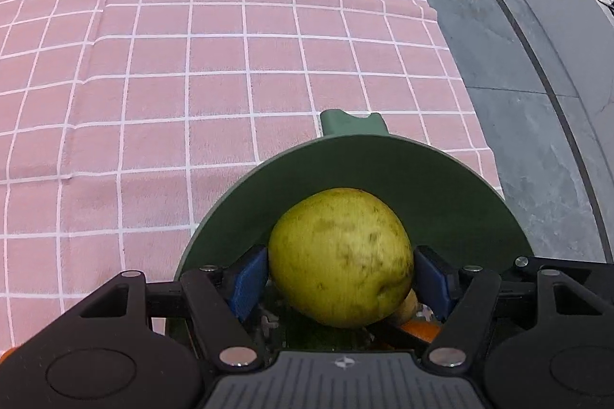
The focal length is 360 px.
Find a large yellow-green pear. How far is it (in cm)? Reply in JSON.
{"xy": [341, 255], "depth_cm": 12.5}
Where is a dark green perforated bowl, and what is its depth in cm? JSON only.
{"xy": [462, 193], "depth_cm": 19.3}
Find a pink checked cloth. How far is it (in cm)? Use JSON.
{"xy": [151, 40], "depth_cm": 23.9}
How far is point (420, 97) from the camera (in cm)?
30.7
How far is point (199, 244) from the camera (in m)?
0.127
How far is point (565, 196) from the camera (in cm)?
93.8
